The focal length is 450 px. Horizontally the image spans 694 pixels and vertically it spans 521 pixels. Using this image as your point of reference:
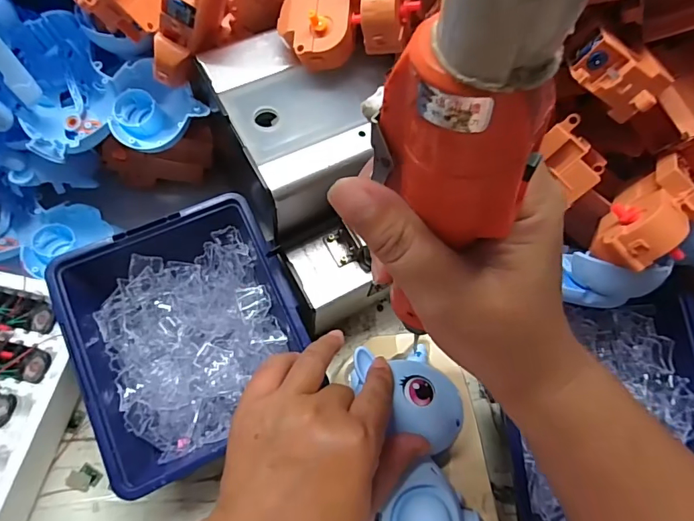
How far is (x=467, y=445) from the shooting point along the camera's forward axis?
0.30 meters

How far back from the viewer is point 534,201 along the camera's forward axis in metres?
0.16

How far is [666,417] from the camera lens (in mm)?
321

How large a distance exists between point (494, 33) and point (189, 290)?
1.005 feet

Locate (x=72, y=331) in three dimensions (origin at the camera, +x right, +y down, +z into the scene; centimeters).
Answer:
(-17.9, 4.6, 29.4)

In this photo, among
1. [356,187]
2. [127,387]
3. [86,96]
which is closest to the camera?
[356,187]

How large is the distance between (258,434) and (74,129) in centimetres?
26.5

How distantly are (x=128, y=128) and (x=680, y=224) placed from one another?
36.1 cm

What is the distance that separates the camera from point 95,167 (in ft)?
1.28

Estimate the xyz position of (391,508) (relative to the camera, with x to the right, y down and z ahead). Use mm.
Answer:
(24, 136, 254)

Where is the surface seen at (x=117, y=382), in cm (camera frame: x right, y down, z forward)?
(-15.7, 8.3, 31.0)

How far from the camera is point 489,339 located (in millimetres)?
165

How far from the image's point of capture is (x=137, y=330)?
0.33 meters

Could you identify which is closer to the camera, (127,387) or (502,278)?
(502,278)

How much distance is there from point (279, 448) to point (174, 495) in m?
0.16

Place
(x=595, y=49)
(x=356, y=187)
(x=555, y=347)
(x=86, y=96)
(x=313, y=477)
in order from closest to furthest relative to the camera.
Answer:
1. (x=356, y=187)
2. (x=555, y=347)
3. (x=313, y=477)
4. (x=595, y=49)
5. (x=86, y=96)

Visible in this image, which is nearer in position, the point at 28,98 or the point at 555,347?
the point at 555,347

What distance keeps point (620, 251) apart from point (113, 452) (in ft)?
1.05

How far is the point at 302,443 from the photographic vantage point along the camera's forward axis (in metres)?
0.21

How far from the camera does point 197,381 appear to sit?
32.9 cm

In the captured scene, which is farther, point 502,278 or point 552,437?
point 552,437

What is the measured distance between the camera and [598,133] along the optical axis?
0.31 m

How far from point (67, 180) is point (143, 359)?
16.7 centimetres
